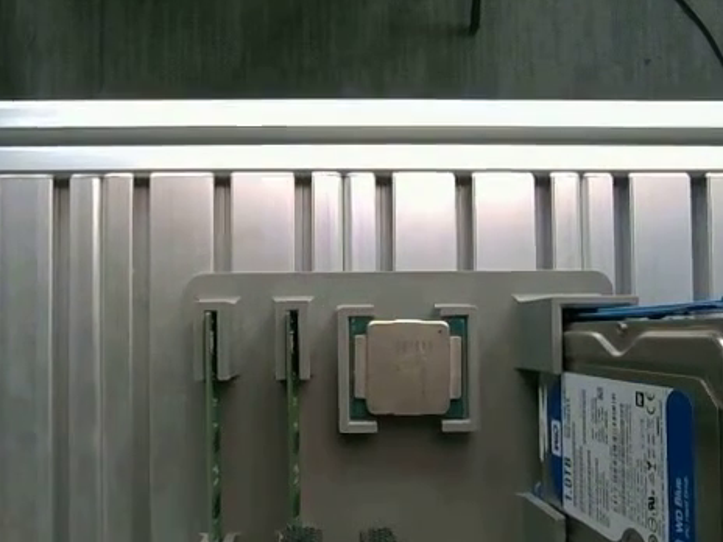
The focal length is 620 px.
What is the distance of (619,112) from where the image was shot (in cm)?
32.7

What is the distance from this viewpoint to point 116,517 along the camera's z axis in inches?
11.00

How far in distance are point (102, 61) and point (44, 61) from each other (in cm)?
10.8

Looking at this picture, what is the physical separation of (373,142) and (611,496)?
0.19 meters

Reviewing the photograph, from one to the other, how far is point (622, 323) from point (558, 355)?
4.4 cm

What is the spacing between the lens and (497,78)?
4.035 feet

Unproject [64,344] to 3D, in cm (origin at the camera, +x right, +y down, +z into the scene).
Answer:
(-14.6, 3.6, 28.8)

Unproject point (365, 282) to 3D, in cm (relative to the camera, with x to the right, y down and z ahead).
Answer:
(0.1, 0.6, 29.7)

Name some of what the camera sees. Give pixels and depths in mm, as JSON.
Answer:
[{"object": "tray", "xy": [497, 324], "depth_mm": 301}, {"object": "ram", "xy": [293, 435], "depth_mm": 270}]

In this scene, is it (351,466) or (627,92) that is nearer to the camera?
(351,466)

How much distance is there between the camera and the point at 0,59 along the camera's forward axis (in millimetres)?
1122

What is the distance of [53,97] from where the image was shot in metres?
1.12

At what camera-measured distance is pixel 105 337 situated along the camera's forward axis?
0.29 meters

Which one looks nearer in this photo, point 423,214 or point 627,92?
point 423,214

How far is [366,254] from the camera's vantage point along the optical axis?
306 mm

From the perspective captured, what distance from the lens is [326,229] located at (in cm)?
30.5

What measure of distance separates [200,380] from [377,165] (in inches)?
5.39

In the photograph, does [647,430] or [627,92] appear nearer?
[647,430]
